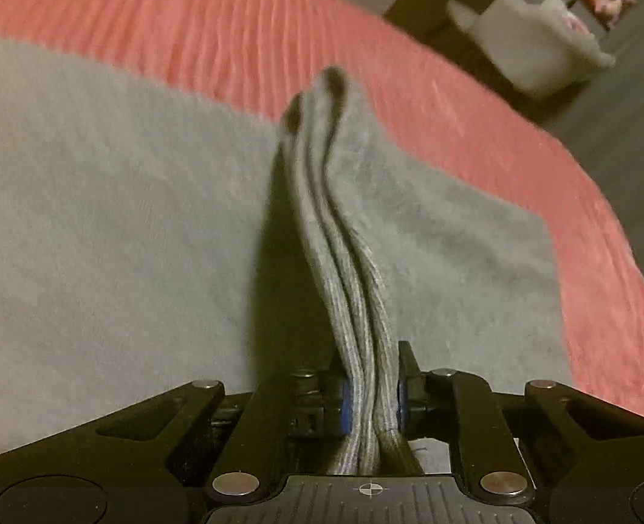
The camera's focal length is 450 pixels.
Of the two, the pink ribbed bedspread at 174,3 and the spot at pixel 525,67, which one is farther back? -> Probably the spot at pixel 525,67.
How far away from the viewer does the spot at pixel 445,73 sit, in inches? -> Approximately 23.7 in.
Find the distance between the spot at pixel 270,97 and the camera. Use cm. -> It's roughly 33.5 cm from the lens.
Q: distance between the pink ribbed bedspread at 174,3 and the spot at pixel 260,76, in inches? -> ~4.2 in
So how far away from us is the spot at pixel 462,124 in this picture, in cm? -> It's 53.2 cm away.
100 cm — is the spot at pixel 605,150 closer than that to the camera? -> Nope
